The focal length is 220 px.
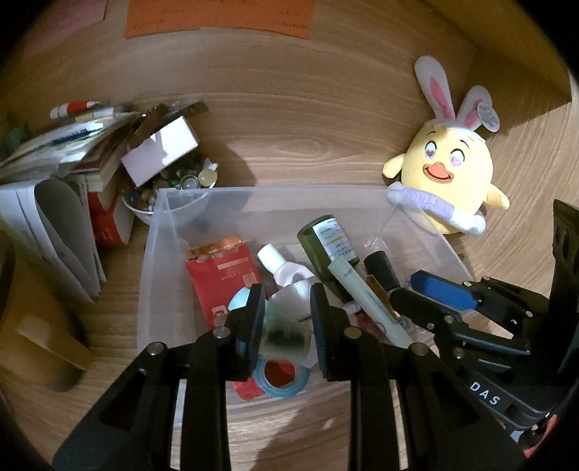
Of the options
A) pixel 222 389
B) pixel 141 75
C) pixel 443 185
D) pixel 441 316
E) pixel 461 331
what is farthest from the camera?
pixel 443 185

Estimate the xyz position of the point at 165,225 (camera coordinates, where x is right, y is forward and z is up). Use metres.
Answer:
(-0.095, 0.152, 0.006)

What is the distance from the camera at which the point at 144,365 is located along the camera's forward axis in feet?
0.178

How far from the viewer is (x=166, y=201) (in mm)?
156

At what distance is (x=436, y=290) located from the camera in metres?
0.139

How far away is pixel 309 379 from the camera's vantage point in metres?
0.148

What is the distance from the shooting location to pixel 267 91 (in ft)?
0.732

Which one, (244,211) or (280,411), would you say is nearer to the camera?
(280,411)

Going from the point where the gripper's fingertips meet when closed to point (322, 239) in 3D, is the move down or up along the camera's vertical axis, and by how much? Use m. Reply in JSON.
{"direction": "up", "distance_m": 0.030}

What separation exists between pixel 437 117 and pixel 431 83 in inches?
2.42

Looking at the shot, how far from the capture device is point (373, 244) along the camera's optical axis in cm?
27.1

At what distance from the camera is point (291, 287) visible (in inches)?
6.20

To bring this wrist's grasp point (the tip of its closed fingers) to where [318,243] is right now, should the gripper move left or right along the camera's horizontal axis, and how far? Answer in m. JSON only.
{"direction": "right", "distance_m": 0.025}

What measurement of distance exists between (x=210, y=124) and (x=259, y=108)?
0.203 feet

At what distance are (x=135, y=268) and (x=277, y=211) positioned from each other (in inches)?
6.20

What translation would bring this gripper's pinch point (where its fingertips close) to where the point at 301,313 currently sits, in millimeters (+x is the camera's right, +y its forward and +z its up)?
(9, 18, -21)

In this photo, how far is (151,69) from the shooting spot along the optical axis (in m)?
0.155

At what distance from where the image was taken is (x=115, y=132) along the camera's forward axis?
0.137 meters

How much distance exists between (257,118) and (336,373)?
10.50 inches

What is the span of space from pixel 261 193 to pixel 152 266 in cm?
10.6

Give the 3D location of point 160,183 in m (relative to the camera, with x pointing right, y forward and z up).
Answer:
(-0.123, 0.183, 0.048)

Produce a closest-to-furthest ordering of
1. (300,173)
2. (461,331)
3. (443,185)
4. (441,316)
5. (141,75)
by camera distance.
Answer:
1. (461,331)
2. (441,316)
3. (141,75)
4. (443,185)
5. (300,173)

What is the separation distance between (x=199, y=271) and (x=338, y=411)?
0.525 feet

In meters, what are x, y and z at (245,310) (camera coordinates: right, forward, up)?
(-0.020, 0.095, -0.034)

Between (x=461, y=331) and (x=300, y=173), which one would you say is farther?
(x=300, y=173)

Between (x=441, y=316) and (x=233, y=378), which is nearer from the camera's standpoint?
(x=233, y=378)

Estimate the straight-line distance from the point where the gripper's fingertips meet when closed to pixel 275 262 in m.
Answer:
0.068
